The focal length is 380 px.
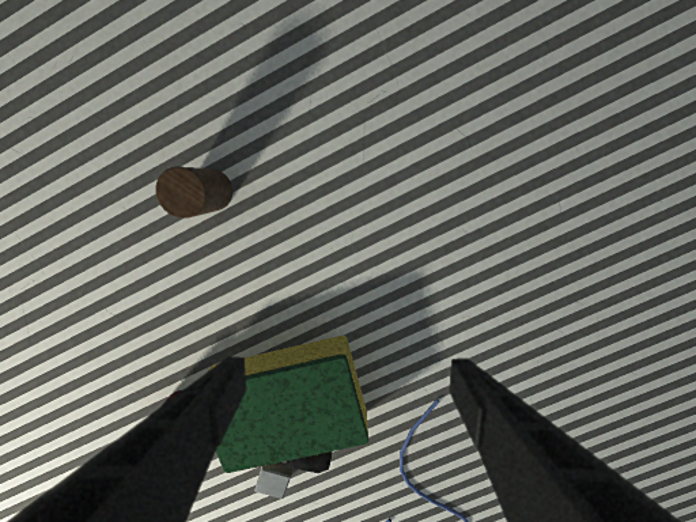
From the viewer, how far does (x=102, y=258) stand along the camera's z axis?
0.863 ft

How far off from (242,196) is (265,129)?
45 millimetres

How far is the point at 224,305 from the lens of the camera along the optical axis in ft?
0.89

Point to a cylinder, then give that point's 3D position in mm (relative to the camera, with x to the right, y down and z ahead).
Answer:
(193, 190), at (-83, -37, 205)

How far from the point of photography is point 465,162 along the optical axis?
0.25 metres

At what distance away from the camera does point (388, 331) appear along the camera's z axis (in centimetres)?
27.4

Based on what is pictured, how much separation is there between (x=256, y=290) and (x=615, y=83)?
26.8cm

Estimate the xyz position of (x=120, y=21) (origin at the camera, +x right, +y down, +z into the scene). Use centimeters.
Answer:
(-13.6, -14.3, 23.2)

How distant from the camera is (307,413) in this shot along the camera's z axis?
0.25 m

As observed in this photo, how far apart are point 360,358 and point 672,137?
0.25m

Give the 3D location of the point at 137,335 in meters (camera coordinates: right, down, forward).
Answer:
(-0.156, 0.055, 0.275)

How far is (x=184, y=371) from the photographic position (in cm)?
28.2

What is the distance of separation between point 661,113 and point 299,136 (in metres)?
0.23

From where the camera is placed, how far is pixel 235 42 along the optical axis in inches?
9.24

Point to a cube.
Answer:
[273,480]

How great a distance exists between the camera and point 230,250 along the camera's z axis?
26.2cm

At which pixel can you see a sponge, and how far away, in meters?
(297, 407), 0.247 meters
